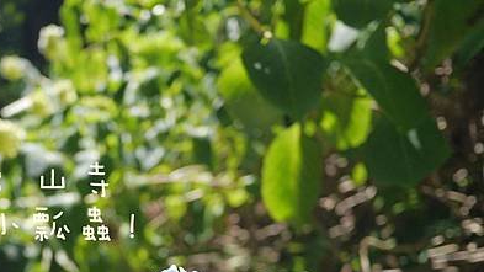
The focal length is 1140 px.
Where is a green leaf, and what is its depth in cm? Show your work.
Pixel: (292, 175)
Endpoints: (288, 220), (296, 123)
Apparent size = sqrt((296 - 288)^2 + (220 - 123)^2) = 97 px
Real size: about 10.0 cm
Distance from the camera = focal length * real size / apparent size = 1140 * 10.0 / 97 = 117.5 cm
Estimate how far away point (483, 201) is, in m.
1.301
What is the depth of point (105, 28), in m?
1.491
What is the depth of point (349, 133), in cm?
114.8
